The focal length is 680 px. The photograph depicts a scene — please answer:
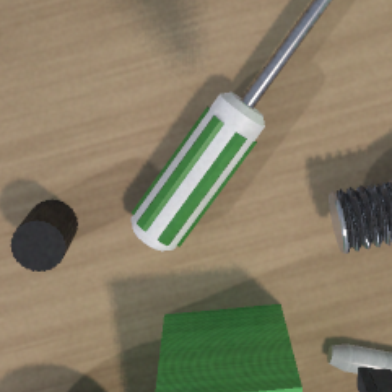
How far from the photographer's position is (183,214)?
26.6 cm

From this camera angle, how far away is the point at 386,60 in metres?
0.271

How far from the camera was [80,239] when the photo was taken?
294mm

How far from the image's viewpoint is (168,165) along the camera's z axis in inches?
10.66

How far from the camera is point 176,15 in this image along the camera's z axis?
267 mm

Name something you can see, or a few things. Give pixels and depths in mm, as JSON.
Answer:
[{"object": "plug", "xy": [369, 356], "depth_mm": 298}, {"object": "screwdriver", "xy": [218, 142], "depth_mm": 258}, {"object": "cap", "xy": [44, 236], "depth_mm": 264}]
